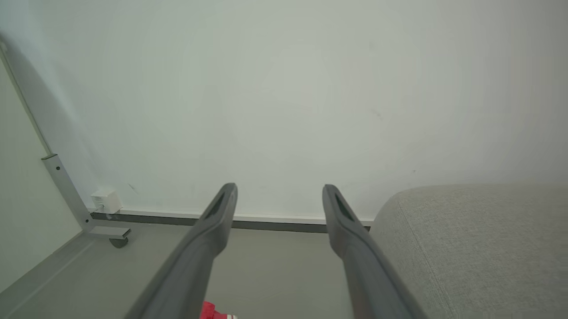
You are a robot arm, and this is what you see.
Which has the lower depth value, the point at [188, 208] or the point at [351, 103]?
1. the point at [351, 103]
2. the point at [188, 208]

1

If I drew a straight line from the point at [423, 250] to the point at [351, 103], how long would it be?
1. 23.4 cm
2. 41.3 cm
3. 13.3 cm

2

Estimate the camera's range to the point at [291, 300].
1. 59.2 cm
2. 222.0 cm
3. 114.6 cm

1

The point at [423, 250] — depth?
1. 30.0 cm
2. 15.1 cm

1

